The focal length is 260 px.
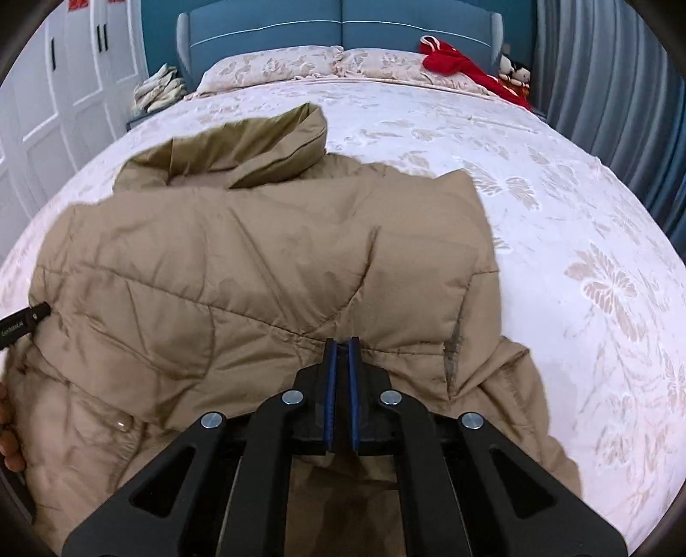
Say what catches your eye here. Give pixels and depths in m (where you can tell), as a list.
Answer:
- plush toy [514,71]
- red garment [463,64]
- blue headboard [343,25]
- jacket [236,266]: 0.118 m

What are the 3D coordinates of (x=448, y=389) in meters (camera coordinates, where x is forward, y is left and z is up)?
(0.108, -0.049, -0.051)

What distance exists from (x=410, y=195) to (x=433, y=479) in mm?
153

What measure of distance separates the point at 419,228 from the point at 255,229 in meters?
0.087

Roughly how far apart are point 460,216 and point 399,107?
518 millimetres

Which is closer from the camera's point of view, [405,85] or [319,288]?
[319,288]

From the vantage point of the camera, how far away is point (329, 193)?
16.3 cm

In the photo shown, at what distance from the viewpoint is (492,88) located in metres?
0.842

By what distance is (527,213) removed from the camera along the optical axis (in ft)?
0.782

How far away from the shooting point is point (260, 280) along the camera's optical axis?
4.61 inches

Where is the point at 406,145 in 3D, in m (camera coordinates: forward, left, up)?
(0.336, -0.091, 0.189)

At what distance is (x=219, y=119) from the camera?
0.493m

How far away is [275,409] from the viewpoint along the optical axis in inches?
2.67

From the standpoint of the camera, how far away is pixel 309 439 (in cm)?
6.2

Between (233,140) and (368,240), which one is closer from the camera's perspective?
(368,240)

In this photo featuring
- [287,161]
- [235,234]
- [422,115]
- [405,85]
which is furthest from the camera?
[405,85]

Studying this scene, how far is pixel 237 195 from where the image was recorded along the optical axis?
5.77 inches

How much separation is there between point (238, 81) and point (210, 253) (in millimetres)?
1161
